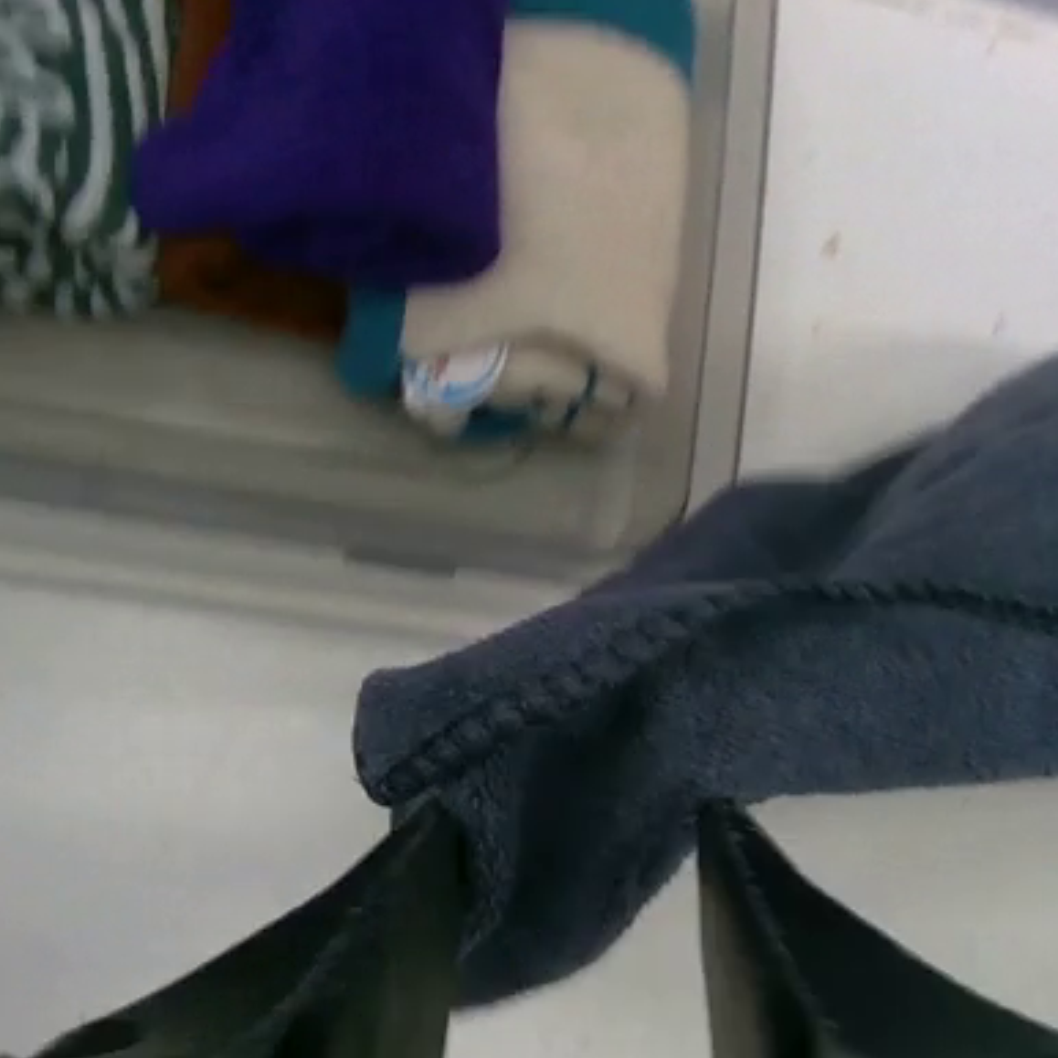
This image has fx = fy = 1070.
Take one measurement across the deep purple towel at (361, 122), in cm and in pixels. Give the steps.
Real size ≈ 10.3 cm
Edges: (178, 117), (496, 127)
Size in the image = √((496 − 178)² + (127 − 117)²) = 318 px
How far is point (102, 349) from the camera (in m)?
0.404
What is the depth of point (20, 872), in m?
0.370
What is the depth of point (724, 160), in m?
0.481
